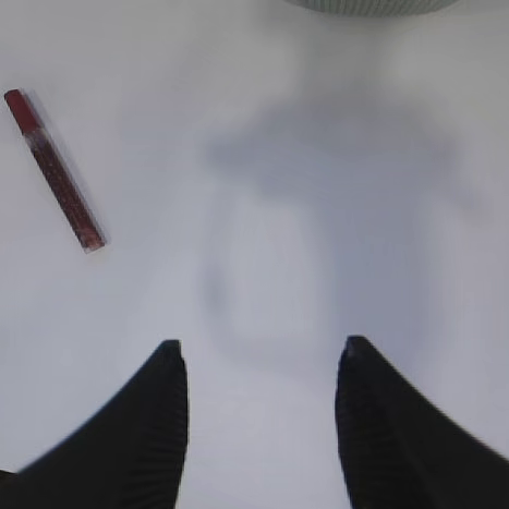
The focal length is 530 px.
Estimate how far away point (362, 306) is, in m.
0.375
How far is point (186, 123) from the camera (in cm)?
38.9
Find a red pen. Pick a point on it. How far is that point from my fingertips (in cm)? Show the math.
Where the fingertips would meet: at (258, 352), depth ≈ 12.1 cm
Red pen: at (56, 169), depth ≈ 38.2 cm
Forward = object depth - fingertip depth = 38.2 - 12.1 = 26.1 cm
Right of the fingertips ≈ -14.7 cm
Down from the fingertips ≈ -7.6 cm
Distance = sqrt(forward^2 + right^2 + down^2) = sqrt(26.1^2 + (-14.7)^2 + (-7.6)^2) = 30.9 cm
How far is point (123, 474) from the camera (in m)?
0.069
